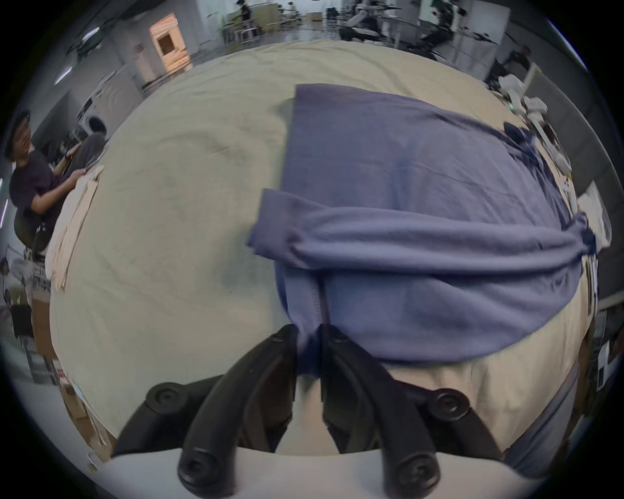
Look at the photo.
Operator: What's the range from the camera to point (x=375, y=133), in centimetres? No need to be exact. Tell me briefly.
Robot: Point (x=375, y=133) has a depth from the camera of 16 cm.
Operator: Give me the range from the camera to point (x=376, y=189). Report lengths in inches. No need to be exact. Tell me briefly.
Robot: The camera is separated from point (x=376, y=189) by 6 in.
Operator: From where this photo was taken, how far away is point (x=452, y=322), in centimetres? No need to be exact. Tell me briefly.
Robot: Looking through the camera, point (x=452, y=322) is about 11 cm away.
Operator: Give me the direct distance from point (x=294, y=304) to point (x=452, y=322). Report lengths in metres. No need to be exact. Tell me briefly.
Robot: The Euclidean distance from point (x=294, y=304) to point (x=452, y=322) measures 0.12 m.
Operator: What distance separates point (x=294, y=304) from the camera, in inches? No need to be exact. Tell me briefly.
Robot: In this image, the depth of point (x=294, y=304) is roughly 4 in.
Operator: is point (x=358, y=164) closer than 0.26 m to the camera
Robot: Yes.
